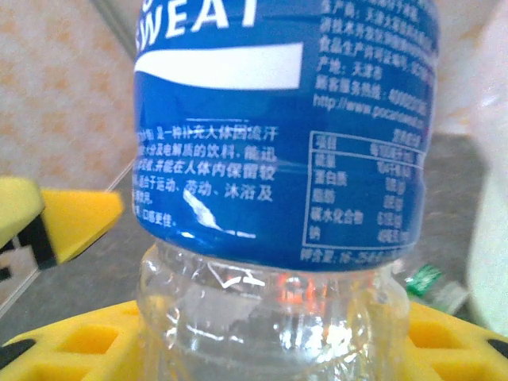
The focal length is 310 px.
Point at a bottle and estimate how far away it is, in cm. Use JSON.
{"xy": [282, 113], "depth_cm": 6.2}
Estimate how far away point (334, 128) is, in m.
0.063
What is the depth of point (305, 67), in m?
0.062
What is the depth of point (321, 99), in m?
0.062
